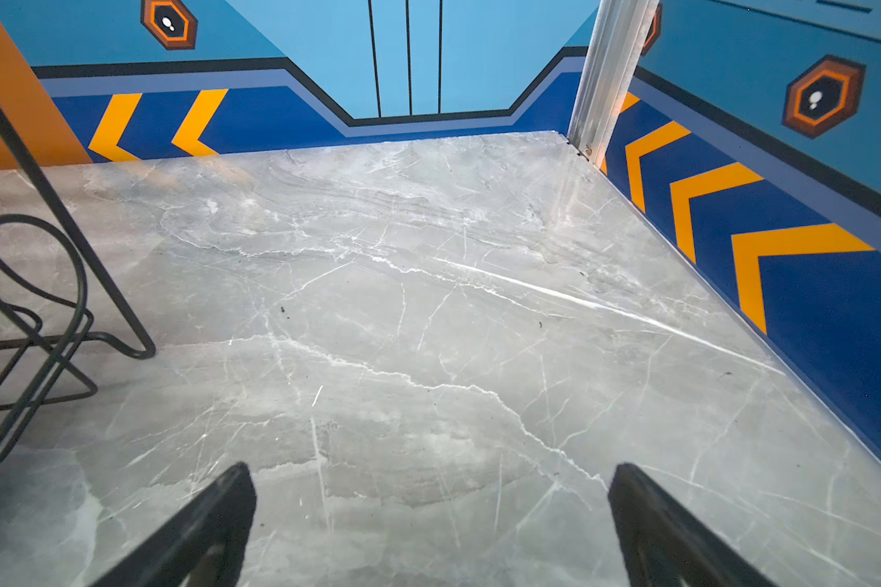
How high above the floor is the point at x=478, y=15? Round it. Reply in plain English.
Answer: It's 11 cm up.
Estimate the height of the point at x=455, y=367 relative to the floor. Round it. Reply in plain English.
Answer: It's 0 cm up.
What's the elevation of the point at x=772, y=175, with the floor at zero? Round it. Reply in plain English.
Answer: It's 5 cm up.
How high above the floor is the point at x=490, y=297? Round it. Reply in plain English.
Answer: Its height is 0 cm.
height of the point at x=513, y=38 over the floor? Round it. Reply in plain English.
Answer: It's 9 cm up.
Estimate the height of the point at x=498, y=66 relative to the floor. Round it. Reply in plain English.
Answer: It's 6 cm up.
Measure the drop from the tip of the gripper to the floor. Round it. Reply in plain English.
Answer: I'd estimate 8 cm.
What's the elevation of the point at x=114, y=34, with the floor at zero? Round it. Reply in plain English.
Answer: Its height is 10 cm.
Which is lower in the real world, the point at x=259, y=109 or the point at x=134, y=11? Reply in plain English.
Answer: It's the point at x=259, y=109.
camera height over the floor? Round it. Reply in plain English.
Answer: It's 18 cm up.
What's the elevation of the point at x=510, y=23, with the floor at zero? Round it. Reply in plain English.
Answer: It's 10 cm up.
